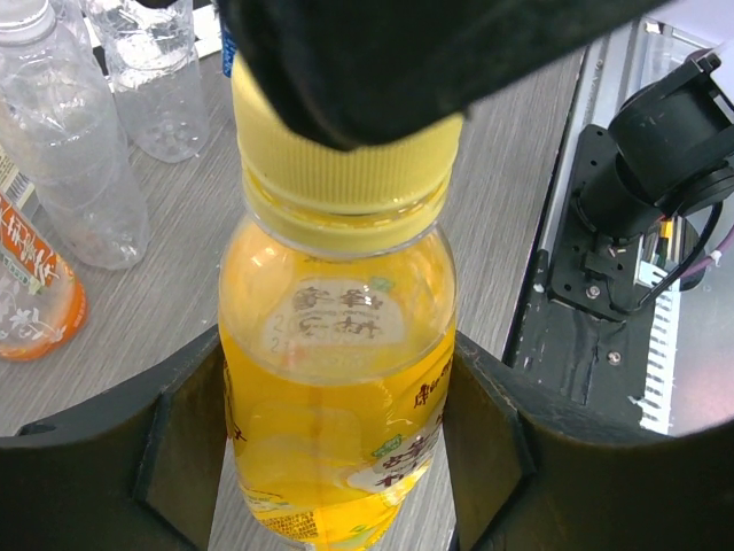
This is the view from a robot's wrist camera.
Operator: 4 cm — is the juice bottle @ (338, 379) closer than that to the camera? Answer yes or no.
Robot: no
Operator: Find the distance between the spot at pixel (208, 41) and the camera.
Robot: 45.4 cm
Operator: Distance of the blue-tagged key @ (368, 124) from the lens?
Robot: not in this picture
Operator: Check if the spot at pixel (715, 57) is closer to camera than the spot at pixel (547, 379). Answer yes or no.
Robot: yes
